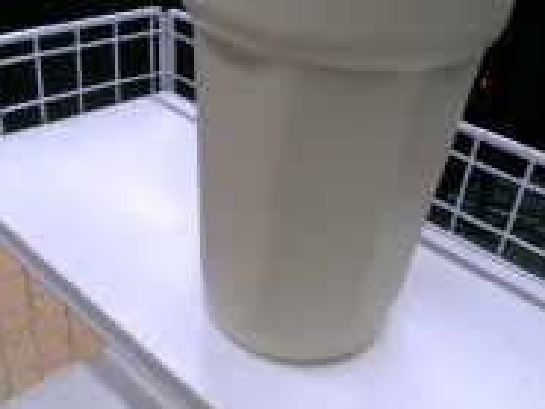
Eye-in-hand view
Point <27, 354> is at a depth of 46.8 centimeters.
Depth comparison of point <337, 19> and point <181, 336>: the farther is point <181, 336>.
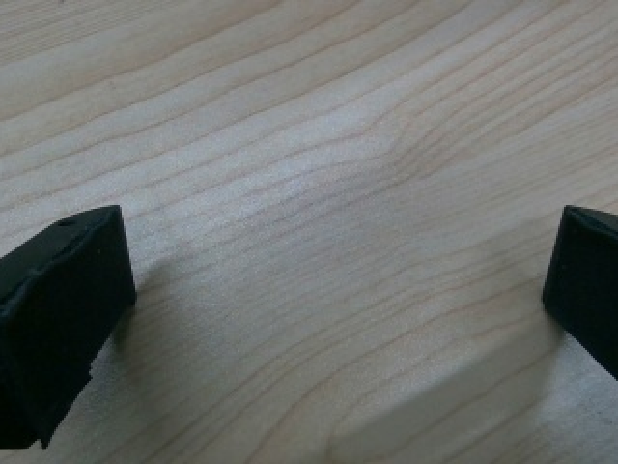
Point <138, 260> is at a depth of 10.1 centimeters.
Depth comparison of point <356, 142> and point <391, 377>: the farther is point <356, 142>.
